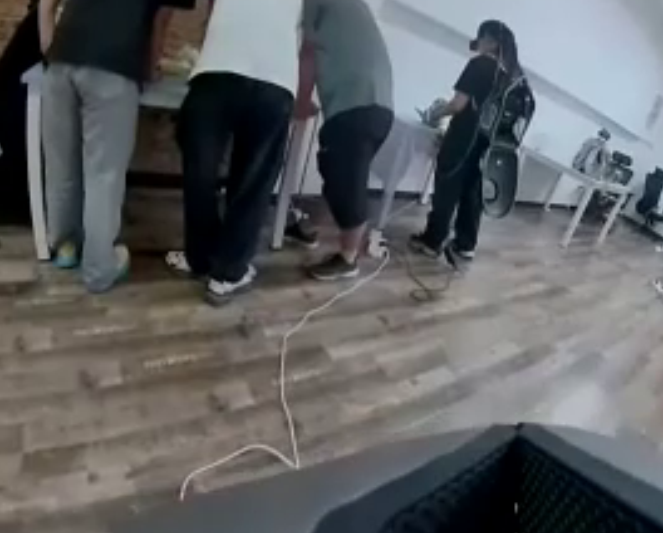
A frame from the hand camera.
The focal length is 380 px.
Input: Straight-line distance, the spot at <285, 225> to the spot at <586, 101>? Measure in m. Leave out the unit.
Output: 3.42
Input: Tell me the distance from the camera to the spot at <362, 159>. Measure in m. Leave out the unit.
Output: 1.63
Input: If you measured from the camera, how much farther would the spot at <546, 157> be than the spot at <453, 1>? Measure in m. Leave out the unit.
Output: 0.93
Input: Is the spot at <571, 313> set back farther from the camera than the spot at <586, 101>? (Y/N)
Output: N
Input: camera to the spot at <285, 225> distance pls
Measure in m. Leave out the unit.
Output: 2.30
